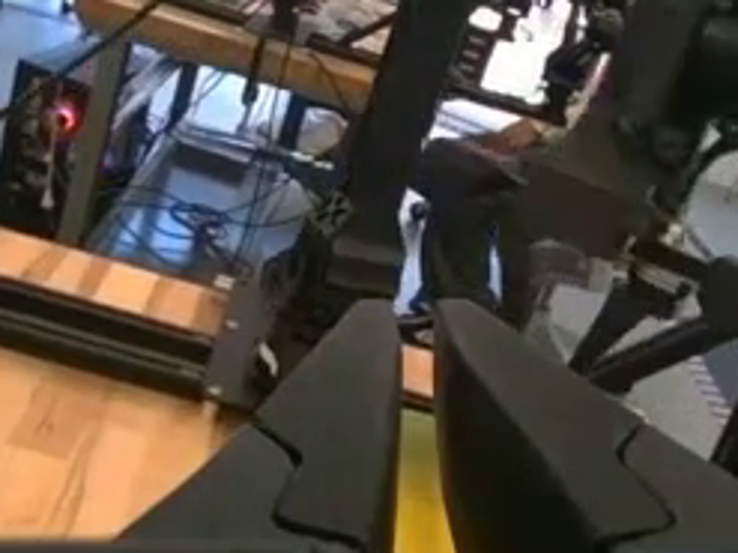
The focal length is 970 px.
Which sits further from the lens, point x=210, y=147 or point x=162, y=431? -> Point x=210, y=147
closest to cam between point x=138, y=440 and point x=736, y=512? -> Point x=736, y=512
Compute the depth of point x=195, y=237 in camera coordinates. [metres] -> 2.719 meters
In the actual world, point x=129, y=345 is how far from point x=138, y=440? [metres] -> 0.104 meters
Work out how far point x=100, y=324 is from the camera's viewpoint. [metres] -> 0.798 meters
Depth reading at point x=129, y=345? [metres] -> 0.782 meters
